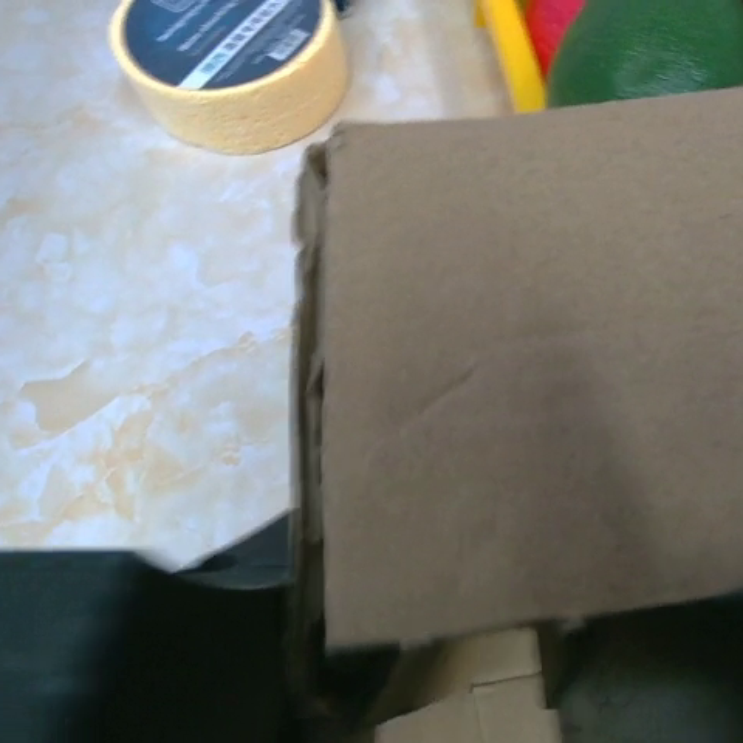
Is a small leftward camera yaw a good way to centre the tape roll?
Answer:
yes
Would shifting the gripper to the right, as the camera sees it, shrink its sideways misalignment with the tape roll?
Answer:
no
